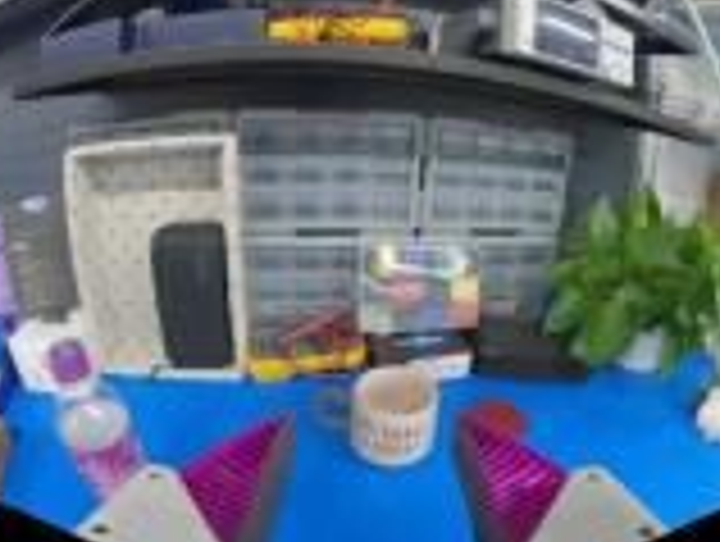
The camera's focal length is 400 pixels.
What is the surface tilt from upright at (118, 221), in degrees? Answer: 0°
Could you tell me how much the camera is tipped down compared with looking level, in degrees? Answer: 22°
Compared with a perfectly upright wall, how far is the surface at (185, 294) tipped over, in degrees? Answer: 2°
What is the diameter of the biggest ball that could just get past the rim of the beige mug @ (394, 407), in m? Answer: 0.09 metres
